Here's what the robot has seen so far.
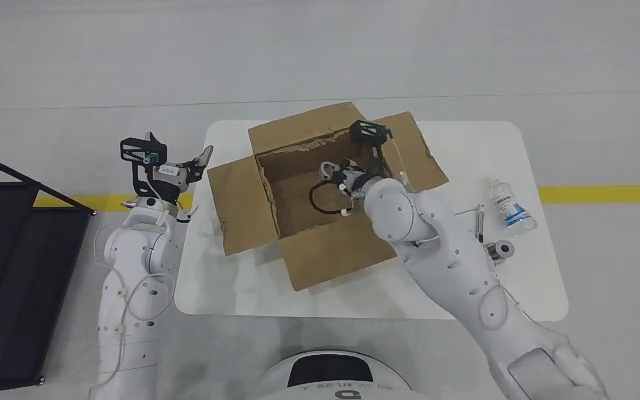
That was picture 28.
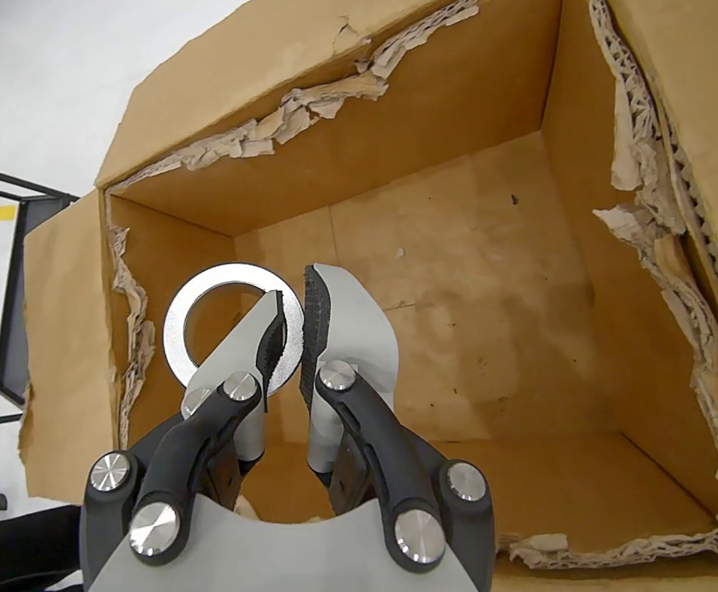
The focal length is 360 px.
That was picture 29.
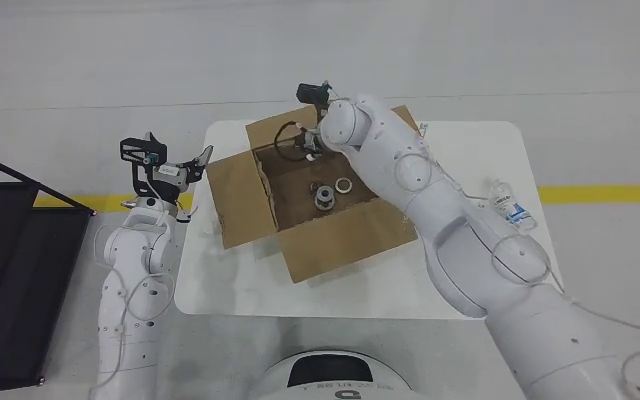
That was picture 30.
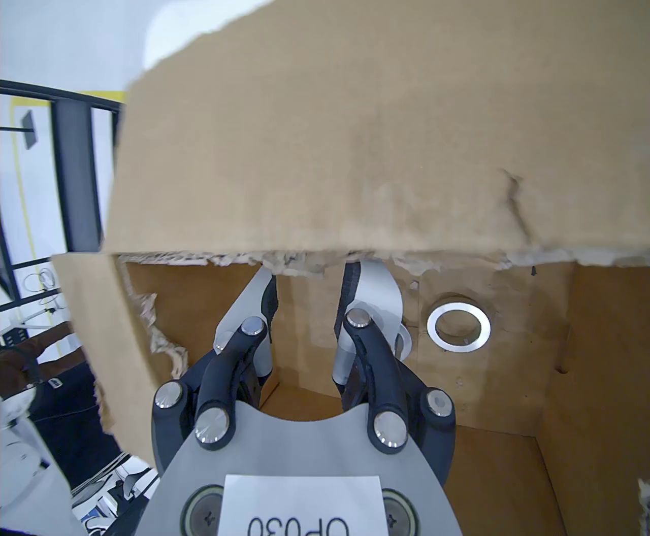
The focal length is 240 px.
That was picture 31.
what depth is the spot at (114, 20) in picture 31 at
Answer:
110 cm
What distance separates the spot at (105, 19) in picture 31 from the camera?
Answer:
112 cm
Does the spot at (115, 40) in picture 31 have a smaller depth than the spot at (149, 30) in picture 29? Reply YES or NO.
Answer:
YES
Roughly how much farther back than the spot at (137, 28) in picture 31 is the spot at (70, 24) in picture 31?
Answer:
17 cm
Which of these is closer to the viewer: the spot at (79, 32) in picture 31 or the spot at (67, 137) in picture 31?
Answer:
the spot at (67, 137) in picture 31
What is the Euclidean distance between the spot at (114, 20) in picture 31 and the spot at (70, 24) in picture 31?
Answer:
47 cm
